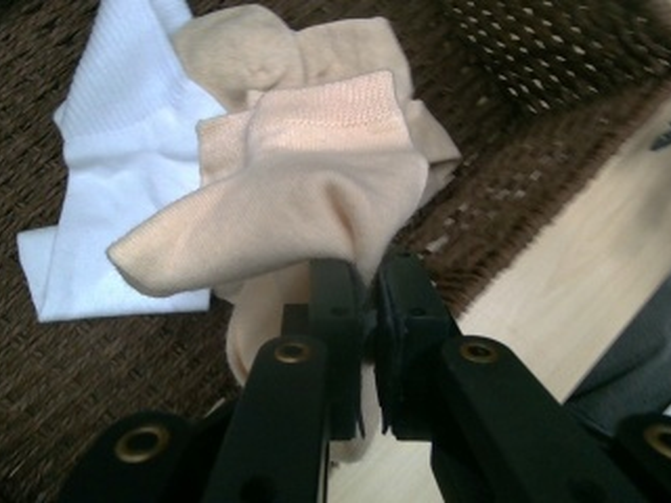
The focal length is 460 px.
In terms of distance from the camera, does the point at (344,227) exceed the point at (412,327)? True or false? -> true
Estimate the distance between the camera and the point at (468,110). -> 30.7 cm
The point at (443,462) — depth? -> 7.6 cm
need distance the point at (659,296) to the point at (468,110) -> 30.7 cm
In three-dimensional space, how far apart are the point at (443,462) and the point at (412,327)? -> 2.2 cm
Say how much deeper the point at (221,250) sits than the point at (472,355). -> 4.3 cm
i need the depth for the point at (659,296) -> 45.7 cm
